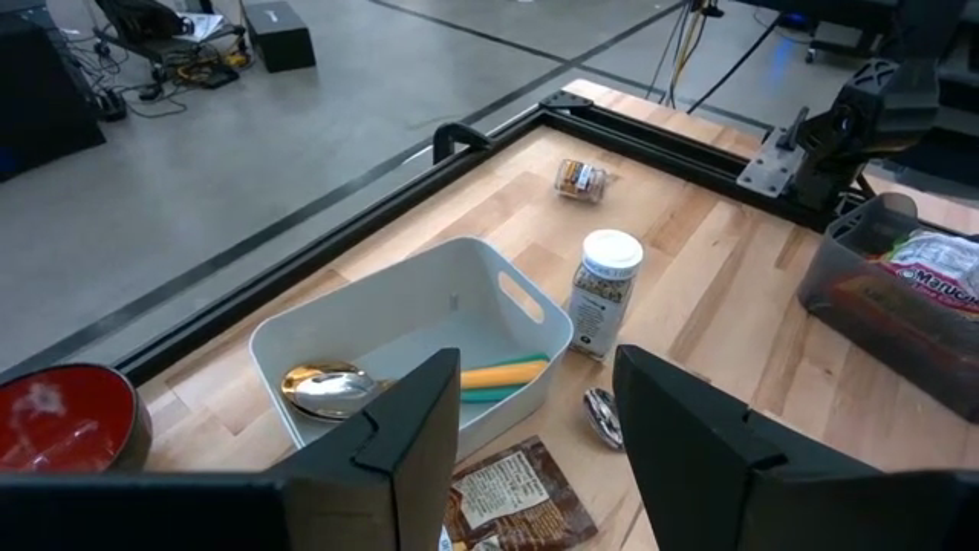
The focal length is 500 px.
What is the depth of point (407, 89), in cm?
274.1
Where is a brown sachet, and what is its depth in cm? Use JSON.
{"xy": [514, 511], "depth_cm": 32.7}
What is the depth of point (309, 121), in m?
2.44
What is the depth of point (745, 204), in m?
0.60
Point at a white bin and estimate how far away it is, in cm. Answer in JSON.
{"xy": [430, 305], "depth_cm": 43.5}
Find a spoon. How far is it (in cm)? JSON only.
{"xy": [328, 389], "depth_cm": 35.9}
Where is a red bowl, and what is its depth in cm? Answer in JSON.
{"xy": [77, 429], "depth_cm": 32.4}
